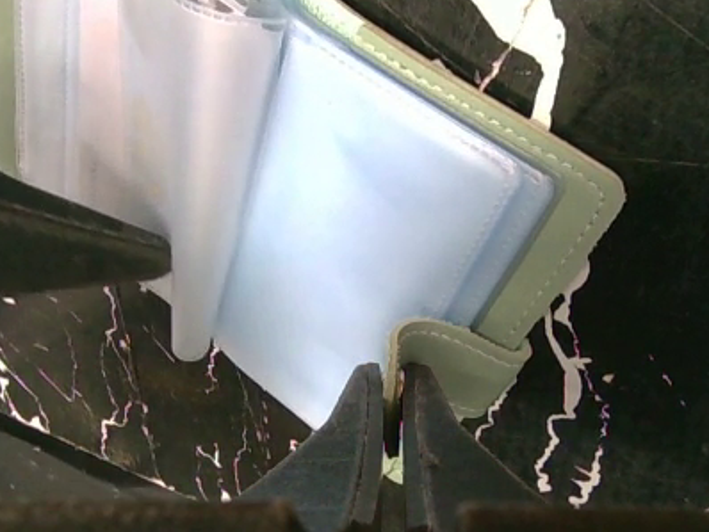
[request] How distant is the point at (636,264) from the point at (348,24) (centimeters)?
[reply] Somewhere around 7 centimeters.
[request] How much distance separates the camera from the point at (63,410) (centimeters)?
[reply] I'd say 27 centimeters.
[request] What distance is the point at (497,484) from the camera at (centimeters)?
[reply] Maybe 8 centimeters.
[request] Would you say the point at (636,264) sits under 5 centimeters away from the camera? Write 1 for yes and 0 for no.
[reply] 0
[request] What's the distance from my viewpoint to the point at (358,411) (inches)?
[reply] Maybe 4 inches.
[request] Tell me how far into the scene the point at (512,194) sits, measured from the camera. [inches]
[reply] Its depth is about 5 inches.
